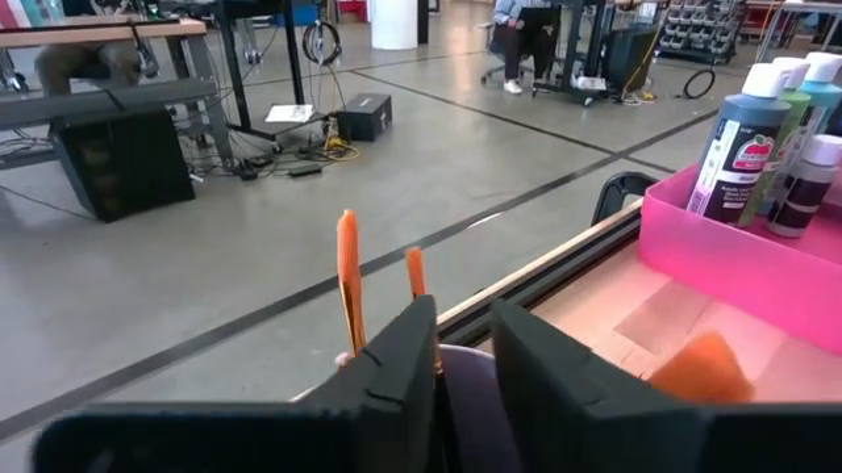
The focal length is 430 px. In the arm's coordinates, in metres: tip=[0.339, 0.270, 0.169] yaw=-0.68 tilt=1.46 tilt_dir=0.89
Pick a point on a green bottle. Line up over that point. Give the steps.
Green bottle: pixel (793, 66)
Spot straight below the gripper: (452, 453)
Error right in the image ≈ 0.315 m
Error up in the image ≈ 0.314 m
Image right, in the arm's axes = (cos(yaw), sin(yaw)) = (cos(-0.68), sin(-0.68)) = (0.778, -0.629)
Image up, in the arm's axes = (-sin(yaw), cos(yaw)) = (0.629, 0.778)
Move = error right × image right + error up × image up = 0.315 × (0.778, -0.629) + 0.314 × (0.629, 0.778) = (0.443, 0.046) m
New position = tip + move = (0.339, 0.270) + (0.443, 0.046) = (0.782, 0.316) m
Length of the move = √(0.443² + 0.046²) = 0.445 m
Lined up before the move (within 0.02 m)? 0.445 ≥ 0.02, so no
